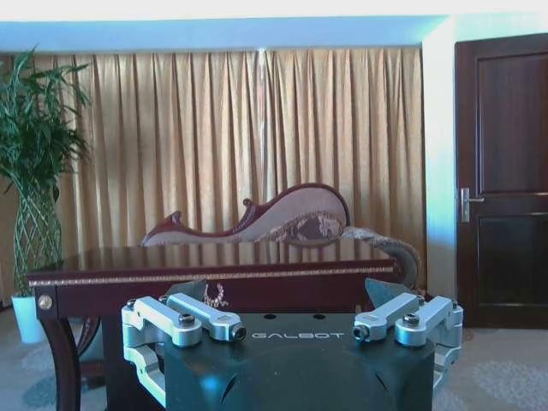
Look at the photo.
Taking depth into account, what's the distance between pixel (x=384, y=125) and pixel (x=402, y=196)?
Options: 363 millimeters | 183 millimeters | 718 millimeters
718 millimeters
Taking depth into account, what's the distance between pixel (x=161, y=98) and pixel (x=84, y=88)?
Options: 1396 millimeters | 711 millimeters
711 millimeters
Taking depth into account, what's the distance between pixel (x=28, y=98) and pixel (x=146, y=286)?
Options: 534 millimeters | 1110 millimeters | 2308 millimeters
2308 millimeters
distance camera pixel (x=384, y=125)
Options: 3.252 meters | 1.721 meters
3.252 meters
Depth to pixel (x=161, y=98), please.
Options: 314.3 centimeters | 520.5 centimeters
314.3 centimeters
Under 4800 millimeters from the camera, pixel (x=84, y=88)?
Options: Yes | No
Yes
